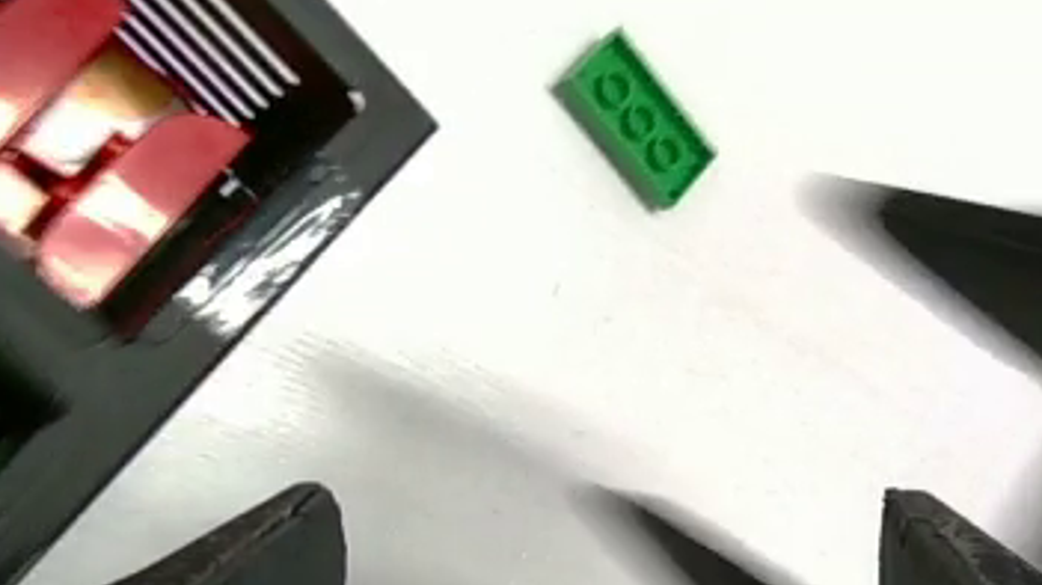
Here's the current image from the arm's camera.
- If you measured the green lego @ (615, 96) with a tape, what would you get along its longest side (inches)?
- About 2.5 inches
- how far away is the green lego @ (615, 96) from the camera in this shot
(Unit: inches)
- About 17.6 inches
